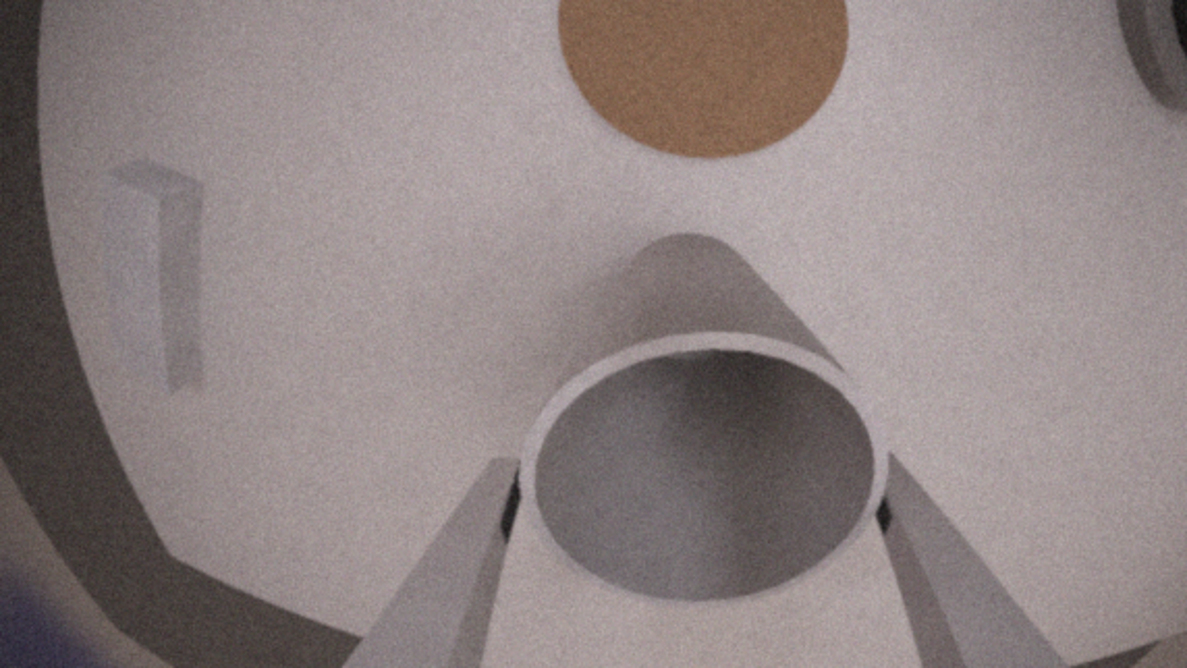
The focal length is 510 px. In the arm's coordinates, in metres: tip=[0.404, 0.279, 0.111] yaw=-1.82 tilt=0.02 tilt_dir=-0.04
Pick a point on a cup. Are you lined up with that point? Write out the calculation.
Cup: pixel (700, 438)
Going straight down, the gripper lands at: (684, 320)
Gap right in the picture ≈ 0.003 m
Gap up in the picture ≈ -0.022 m
Picture right, in the arm's axes = (cos(yaw), sin(yaw)) = (cos(-1.82), sin(-1.82)) = (-0.247, -0.969)
Picture up, in the arm's axes = (-sin(yaw), cos(yaw)) = (0.969, -0.247)
Move = gap right × picture right + gap up × picture up = 0.003 × (-0.247, -0.969) + (-0.022) × (0.969, -0.247) = (-0.022, 0.003) m
Target = tip + move = (0.404, 0.279) + (-0.022, 0.003) = (0.382, 0.282) m
Length of the move = √((-0.022)² + 0.003²) = 0.022 m
Lined up (within 0.02 m)? 0.022 ≥ 0.02, so no
